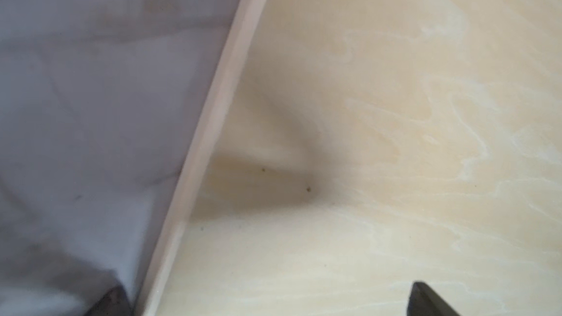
* **remaining stroke from fingertips to the large pale board seen at <483, 49>:** 60 millimeters
* **the large pale board seen at <483, 49> lateral displacement from the jaws:** right: 81 millimeters
